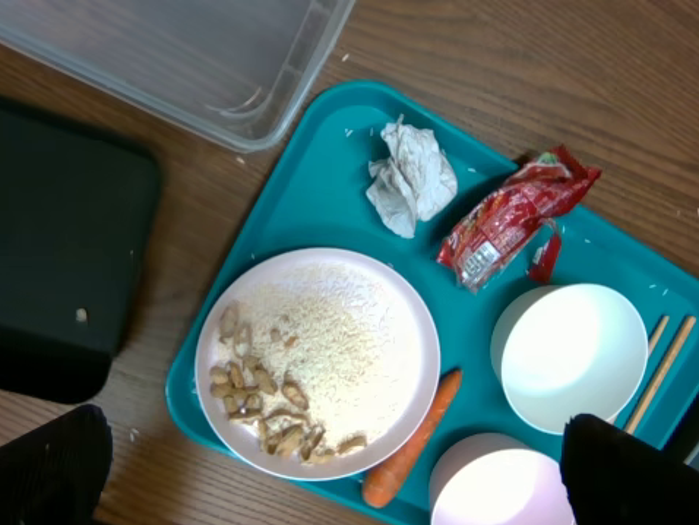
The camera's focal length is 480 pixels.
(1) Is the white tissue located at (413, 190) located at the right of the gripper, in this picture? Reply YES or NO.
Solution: YES
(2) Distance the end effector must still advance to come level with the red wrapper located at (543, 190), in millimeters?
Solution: roughly 270 millimeters
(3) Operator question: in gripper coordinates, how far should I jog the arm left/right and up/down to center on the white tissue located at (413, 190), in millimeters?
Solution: 52 millimeters to the right, then 27 millimeters down
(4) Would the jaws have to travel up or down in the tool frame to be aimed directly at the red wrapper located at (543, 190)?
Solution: down
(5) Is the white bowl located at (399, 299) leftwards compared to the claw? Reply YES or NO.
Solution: NO
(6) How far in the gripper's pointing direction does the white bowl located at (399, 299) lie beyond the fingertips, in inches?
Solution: roughly 9.7 inches
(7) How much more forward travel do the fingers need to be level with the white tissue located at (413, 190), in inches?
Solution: roughly 9.7 inches
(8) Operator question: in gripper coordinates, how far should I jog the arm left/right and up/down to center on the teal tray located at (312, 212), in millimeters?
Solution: 19 millimeters to the left, then 51 millimeters down
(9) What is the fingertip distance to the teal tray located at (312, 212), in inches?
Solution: roughly 10.8 inches
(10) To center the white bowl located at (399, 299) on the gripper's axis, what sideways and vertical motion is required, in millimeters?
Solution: 48 millimeters to the right, then 113 millimeters down
